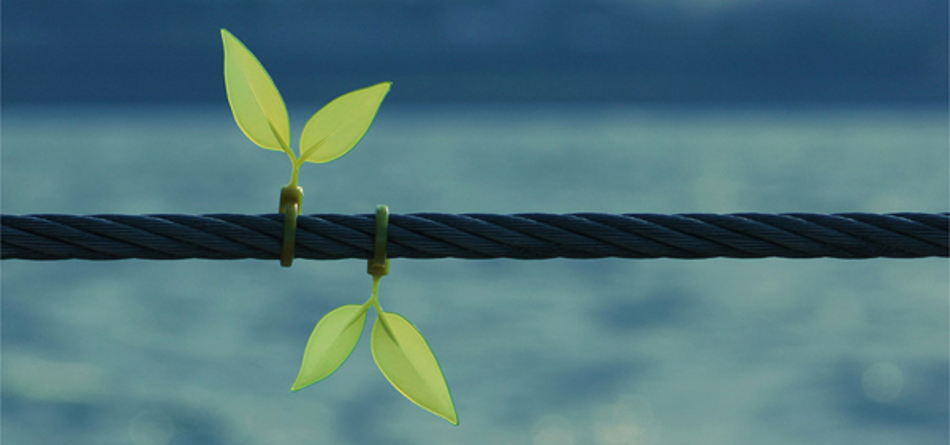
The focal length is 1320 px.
Question: Looking at the picture, what's the actual width of the green leaf at (255, 98)? Give it in millimetres. Just the number.
Answer: 12

Question: Length of the green leaf at (255, 98)? Give it in millimetres. Just the number.
Answer: 35

Question: If you measured the cable clip at (290, 219) with a tape, what would you get along its longest side? Give it in millimetres. Just the number.
Answer: 19

Question: How far back from the lens is the green leaf at (255, 98)? Give it in millimetres. Just the number.
Answer: 311

